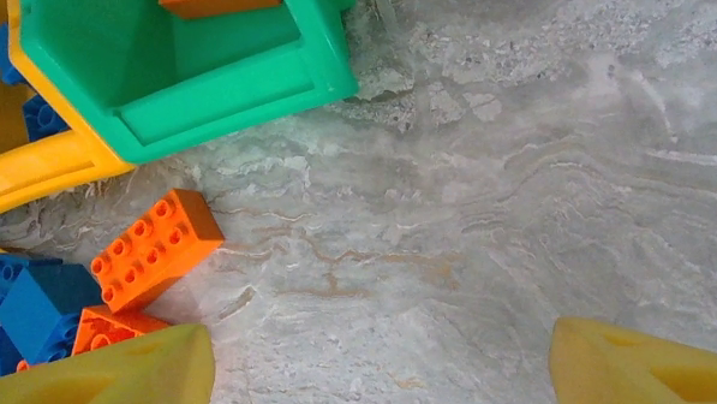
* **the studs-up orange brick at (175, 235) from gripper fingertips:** 161 mm
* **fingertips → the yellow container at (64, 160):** 210 mm
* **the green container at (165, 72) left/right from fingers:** Left by 112 mm
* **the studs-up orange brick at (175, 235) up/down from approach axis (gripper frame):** Down by 52 mm
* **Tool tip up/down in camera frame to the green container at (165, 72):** Up
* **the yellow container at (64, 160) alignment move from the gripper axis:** Left by 154 mm; down by 23 mm
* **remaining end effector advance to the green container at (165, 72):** 176 mm
